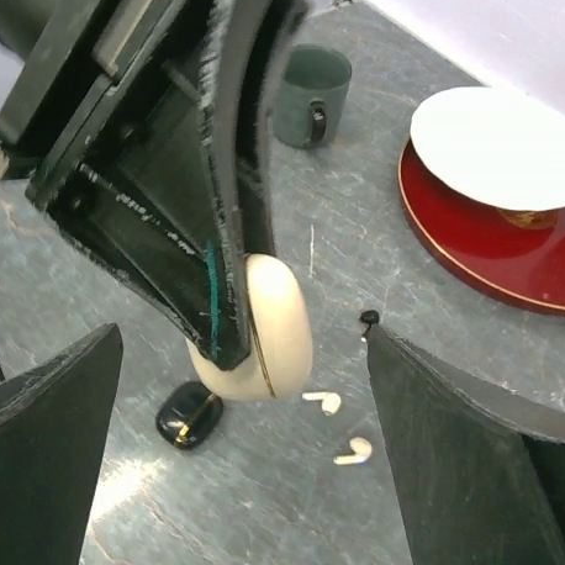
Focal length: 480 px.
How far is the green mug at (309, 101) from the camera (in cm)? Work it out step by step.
Actual span ~ 11.9 cm
Edge pixels: (298, 147), (324, 47)
Apparent span = sqrt((324 - 298)**2 + (147 - 47)**2) = 103 px
Distance = focal length * actual span / apparent span = 480 * 11.9 / 103 = 55.5 cm
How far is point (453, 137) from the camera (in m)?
0.580
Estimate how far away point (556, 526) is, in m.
0.061
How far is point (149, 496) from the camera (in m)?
0.367
